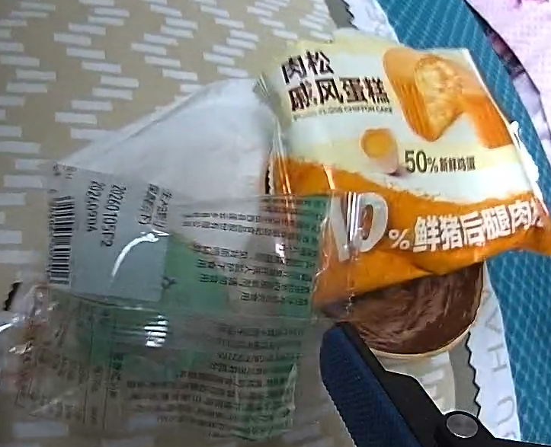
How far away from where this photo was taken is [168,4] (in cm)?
21.2

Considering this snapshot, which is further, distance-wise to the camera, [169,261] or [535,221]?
[535,221]

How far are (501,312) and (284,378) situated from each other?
0.183m

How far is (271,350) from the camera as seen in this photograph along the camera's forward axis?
133 millimetres

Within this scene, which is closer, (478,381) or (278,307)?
(278,307)

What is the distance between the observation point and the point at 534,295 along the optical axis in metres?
0.290

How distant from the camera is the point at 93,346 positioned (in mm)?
123

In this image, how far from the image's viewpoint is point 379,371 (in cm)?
10.0

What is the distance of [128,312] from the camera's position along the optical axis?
0.121m

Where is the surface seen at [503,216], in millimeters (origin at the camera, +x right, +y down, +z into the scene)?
(91, -2, 169)

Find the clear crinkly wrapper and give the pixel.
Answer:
(158, 302)

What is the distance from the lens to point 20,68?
0.158 metres

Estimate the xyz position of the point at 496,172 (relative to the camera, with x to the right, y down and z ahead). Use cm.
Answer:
(9.1, -1.9, 17.4)

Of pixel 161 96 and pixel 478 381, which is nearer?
pixel 161 96

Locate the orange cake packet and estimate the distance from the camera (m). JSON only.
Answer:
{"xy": [402, 173], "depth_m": 0.157}

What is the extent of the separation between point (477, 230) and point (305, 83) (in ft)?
0.274

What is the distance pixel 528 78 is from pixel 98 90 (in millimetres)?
756

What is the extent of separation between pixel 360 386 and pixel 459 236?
0.278ft

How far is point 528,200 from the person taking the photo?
17.2 cm
